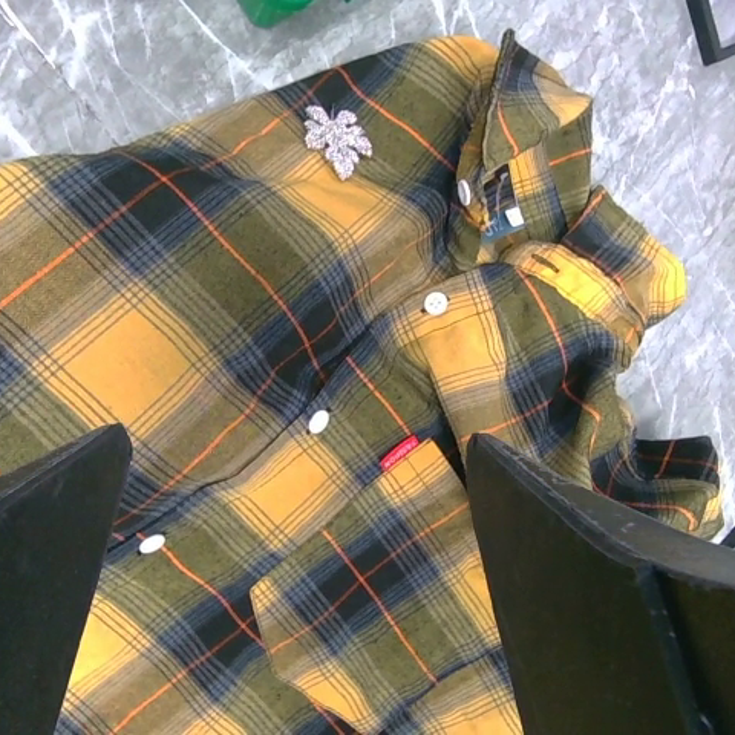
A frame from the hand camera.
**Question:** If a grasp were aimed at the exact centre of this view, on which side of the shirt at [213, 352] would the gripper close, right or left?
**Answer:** right

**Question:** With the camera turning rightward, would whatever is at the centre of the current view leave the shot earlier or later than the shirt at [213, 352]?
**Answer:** later

